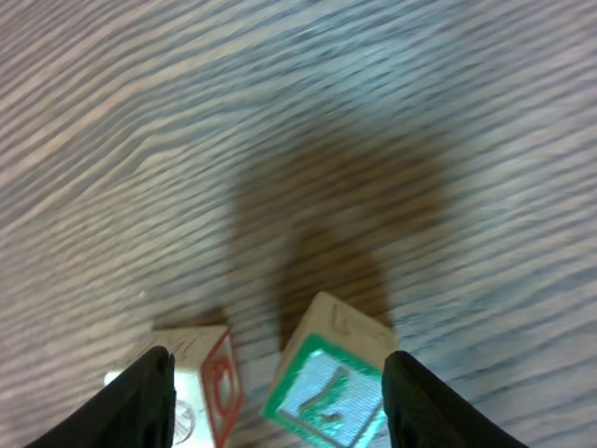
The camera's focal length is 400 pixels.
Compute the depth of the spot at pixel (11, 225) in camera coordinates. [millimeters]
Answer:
Roughly 149 millimeters from the viewpoint.
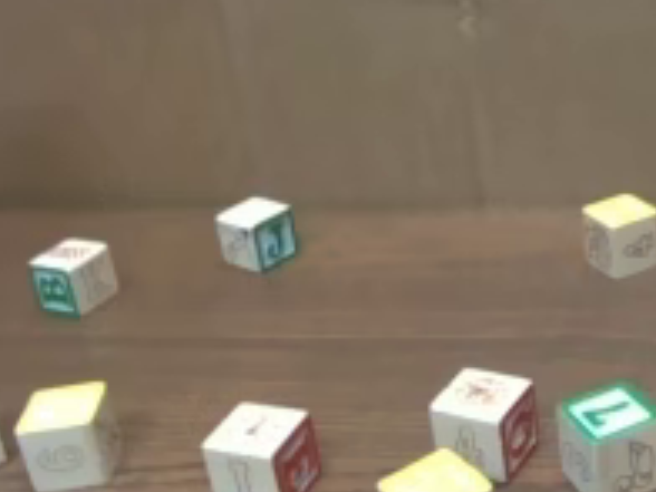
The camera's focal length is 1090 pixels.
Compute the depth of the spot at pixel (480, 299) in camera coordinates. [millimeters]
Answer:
Roughly 541 millimeters from the viewpoint.
